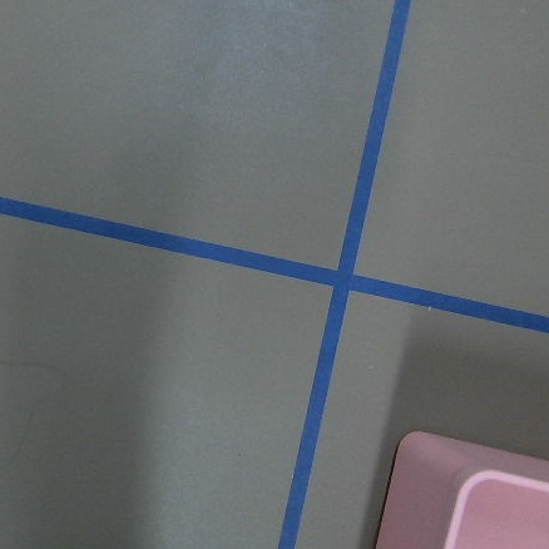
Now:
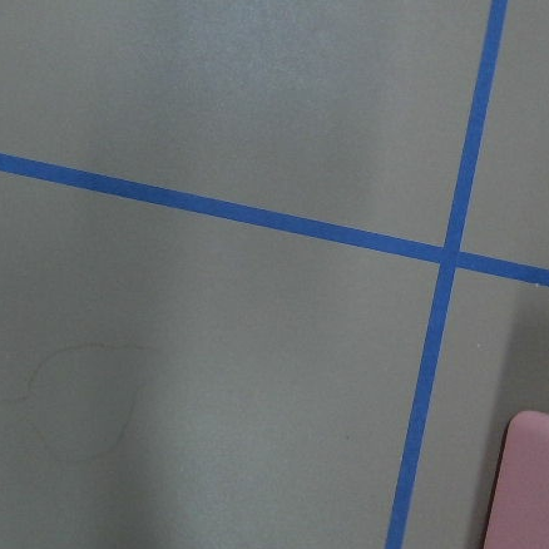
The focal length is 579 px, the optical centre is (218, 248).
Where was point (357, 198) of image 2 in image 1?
[253, 222]
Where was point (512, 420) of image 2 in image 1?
[401, 440]
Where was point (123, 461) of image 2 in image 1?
[20, 474]
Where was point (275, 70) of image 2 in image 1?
[175, 97]
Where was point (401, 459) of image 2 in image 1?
[292, 477]
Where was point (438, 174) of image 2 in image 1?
[333, 200]
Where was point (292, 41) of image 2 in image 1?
[192, 70]
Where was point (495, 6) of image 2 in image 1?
[393, 36]
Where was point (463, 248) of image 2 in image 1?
[356, 272]
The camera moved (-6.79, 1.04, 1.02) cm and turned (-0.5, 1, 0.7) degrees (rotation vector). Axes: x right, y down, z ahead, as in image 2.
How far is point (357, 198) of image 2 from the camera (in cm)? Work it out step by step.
Match in image 1: (253, 222)
Lens distortion: small
With the camera's turn undone = (253, 222) rotated by (0.5, -1, -0.7) degrees = (243, 217)
Parallax in x = 243 − 357 = -114 px
Pixels from centre = 243 − 218 = 25 px
Depth = (focal length × move right − pixels from centre × move ahead) ÷ parallax = (579 × (-6.79) − 25 × 1.02) ÷ (-114) = (-3931.41 − 25.5) ÷ (-114) = -3956.91 ÷ (-114) = 34.7 cm
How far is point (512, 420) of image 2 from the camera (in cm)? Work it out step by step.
Match in image 1: (401, 440)
Lens distortion: small
With the camera's turn undone = (401, 440) rotated by (0.5, -1, -0.7) degrees = (392, 431)
Parallax in x = 392 − 512 = -120 px
Pixels from centre = 392 − 218 = 174 px
Depth = (focal length × move right − pixels from centre × move ahead) ÷ parallax = (579 × (-6.79) − 174 × 1.02) ÷ (-120) = (-3931.41 − 177.48) ÷ (-120) = -4108.89 ÷ (-120) = 34.2 cm
